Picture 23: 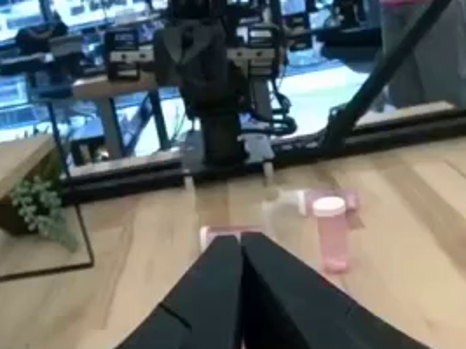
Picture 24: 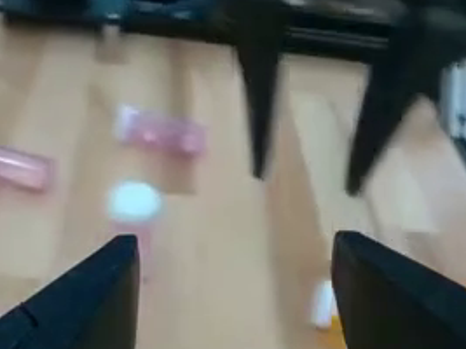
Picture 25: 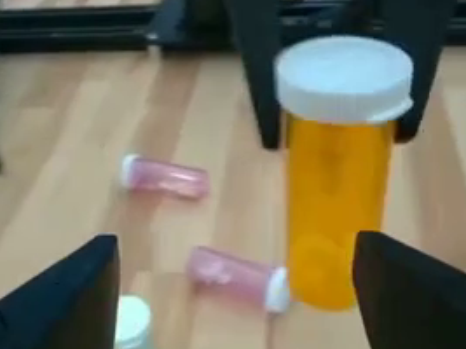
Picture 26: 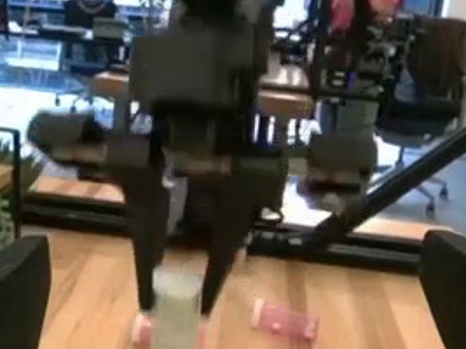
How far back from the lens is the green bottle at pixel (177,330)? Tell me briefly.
Looks like 28.1 cm.
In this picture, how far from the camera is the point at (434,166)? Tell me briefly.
About 67.5 cm.
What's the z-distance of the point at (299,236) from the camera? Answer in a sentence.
I'd say 72.5 cm.
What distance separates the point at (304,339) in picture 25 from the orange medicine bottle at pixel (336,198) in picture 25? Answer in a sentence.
I'd say 22.9 cm.
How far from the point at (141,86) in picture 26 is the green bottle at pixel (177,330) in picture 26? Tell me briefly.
About 12.1 cm.
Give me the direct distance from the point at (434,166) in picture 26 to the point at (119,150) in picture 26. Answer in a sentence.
It comes to 48.6 cm.
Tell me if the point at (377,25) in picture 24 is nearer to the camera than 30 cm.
no
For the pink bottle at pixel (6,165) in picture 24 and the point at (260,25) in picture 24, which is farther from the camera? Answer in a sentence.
The farther one is the pink bottle at pixel (6,165) in picture 24.
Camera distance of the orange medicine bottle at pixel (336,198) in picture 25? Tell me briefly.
12.4 cm, roughly.
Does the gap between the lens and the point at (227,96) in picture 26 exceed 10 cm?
yes
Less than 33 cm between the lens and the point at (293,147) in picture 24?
no
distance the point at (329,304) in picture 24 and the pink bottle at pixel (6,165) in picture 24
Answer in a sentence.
They're about 22.0 cm apart.
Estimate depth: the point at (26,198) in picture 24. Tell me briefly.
Close to 36.2 cm.
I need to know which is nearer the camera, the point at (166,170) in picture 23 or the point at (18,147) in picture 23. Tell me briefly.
The point at (18,147) in picture 23, I think.
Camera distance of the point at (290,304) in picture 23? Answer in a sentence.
It's about 7.6 cm away.
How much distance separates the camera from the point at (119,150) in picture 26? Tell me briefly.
Maybe 28.3 cm.
